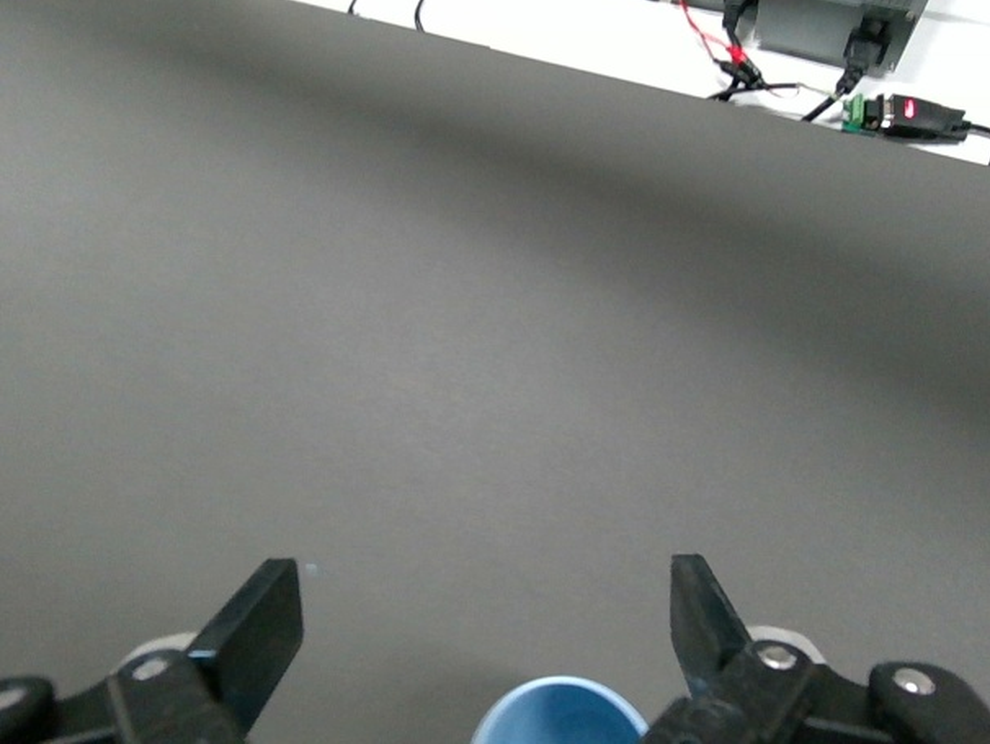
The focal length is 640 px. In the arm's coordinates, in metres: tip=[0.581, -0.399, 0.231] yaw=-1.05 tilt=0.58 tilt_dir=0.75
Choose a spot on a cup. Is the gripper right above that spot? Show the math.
Cup: pixel (557, 710)
Spot straight below the gripper: (574, 643)
Gap right in the picture ≈ 0.005 m, ignoring height (the point only appears left of the landing spot because of the viewpoint)
Gap up in the picture ≈ -0.029 m
Picture right, in the arm's axes = (cos(yaw), sin(yaw)) = (cos(-1.05), sin(-1.05)) = (0.498, -0.867)
Picture up, in the arm's axes = (-sin(yaw), cos(yaw)) = (0.867, 0.498)
Move = gap right × picture right + gap up × picture up = 0.005 × (0.498, -0.867) + (-0.029) × (0.867, 0.498) = (-0.023, -0.019) m
New position = tip + move = (0.581, -0.399) + (-0.023, -0.019) = (0.558, -0.418) m
Distance to move = √((-0.023)² + (-0.019)²) = 0.030 m
Lined up (within 0.02 m)? 0.030 ≥ 0.02, so no
